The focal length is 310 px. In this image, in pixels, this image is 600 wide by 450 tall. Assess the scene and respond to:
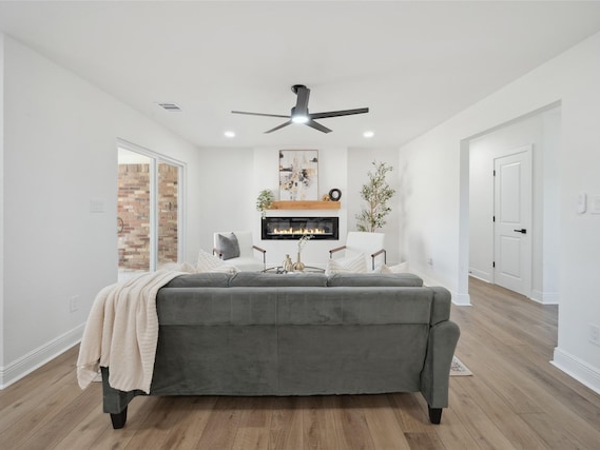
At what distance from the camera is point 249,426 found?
177 cm

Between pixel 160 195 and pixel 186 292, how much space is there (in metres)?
3.58

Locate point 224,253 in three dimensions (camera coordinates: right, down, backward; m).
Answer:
(-1.13, 0.42, -4.58)

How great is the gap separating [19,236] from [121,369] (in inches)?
59.9

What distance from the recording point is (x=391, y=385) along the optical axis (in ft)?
6.05

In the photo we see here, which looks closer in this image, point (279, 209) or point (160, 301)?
point (160, 301)

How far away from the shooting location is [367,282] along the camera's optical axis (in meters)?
1.89

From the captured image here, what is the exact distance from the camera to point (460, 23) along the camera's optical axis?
2.10 m

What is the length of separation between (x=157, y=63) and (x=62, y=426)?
276 centimetres

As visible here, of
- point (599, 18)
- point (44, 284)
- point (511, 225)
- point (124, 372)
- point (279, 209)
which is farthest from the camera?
point (279, 209)

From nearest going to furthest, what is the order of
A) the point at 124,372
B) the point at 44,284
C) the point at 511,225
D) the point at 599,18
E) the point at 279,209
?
the point at 124,372
the point at 599,18
the point at 44,284
the point at 511,225
the point at 279,209

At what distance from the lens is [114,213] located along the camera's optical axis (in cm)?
349

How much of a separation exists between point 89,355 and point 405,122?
4487 mm

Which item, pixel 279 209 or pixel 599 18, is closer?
pixel 599 18

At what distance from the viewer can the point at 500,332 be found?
315 centimetres

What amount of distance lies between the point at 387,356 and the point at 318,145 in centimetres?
484

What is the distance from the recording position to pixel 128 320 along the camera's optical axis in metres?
1.70

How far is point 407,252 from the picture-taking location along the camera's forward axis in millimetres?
6019

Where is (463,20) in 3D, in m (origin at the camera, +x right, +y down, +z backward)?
(1.10, -1.38, -2.07)

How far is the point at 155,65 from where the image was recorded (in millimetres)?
2757

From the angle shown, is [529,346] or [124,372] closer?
[124,372]

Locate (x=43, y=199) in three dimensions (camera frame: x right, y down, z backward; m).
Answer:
(-2.13, -0.21, -2.56)

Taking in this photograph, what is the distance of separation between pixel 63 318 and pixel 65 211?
97 centimetres
